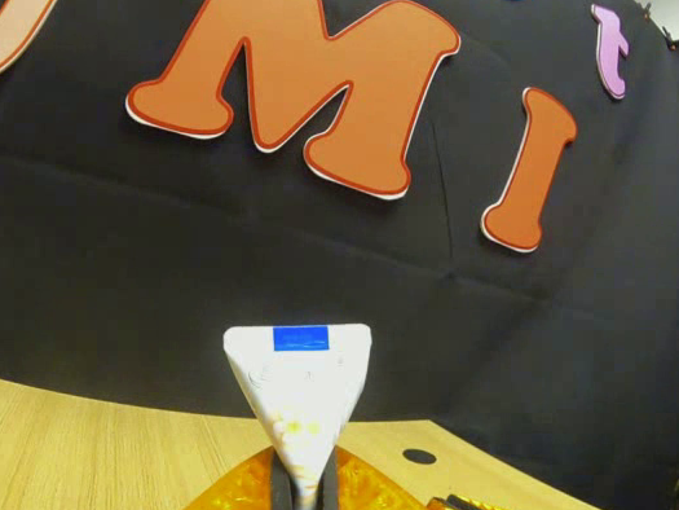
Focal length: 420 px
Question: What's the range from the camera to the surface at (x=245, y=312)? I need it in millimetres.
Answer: 517

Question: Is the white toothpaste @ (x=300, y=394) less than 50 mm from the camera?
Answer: nope

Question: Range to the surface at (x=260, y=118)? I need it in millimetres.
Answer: 449

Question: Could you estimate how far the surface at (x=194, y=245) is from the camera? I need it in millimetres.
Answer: 465

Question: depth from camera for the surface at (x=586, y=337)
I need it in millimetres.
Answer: 770

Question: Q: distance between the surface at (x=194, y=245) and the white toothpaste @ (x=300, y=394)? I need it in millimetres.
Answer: 385

